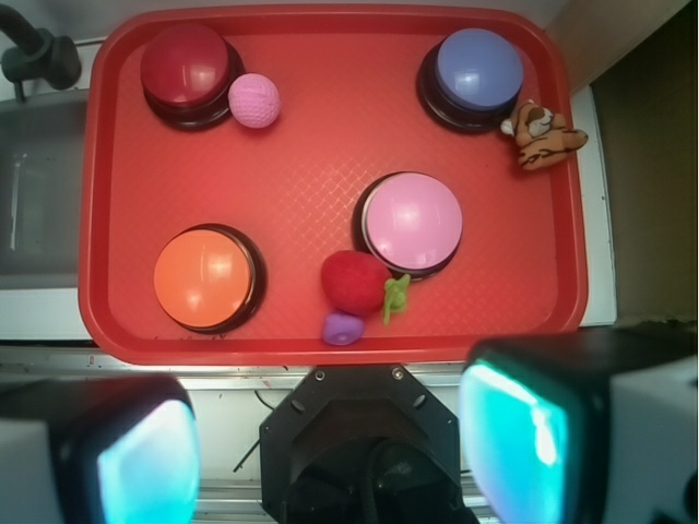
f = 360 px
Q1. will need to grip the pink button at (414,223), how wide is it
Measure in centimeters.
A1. Something like 8 centimetres.

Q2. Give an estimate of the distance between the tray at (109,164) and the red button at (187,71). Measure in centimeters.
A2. ~10 centimetres

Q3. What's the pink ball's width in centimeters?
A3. About 4 centimetres.

